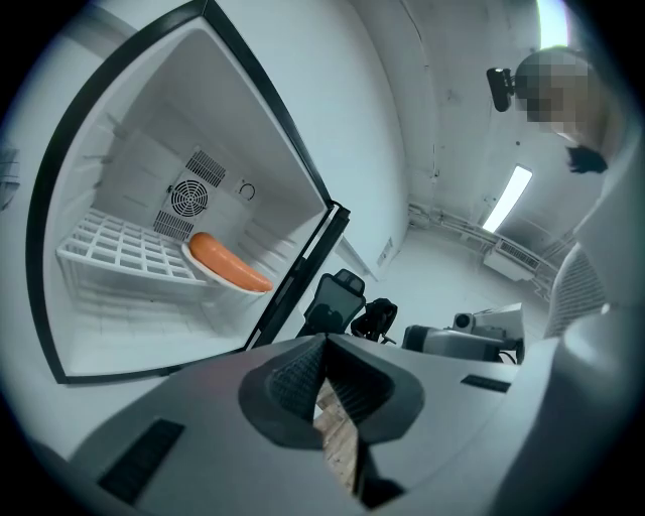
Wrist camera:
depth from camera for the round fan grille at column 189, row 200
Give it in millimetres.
247 millimetres
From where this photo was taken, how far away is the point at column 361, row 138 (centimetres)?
110.2 centimetres
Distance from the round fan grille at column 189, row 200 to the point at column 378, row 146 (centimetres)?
168.7 centimetres
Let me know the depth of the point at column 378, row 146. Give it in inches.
50.6 inches
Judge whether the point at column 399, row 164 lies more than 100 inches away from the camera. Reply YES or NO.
NO
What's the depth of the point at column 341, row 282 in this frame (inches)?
56.0 inches
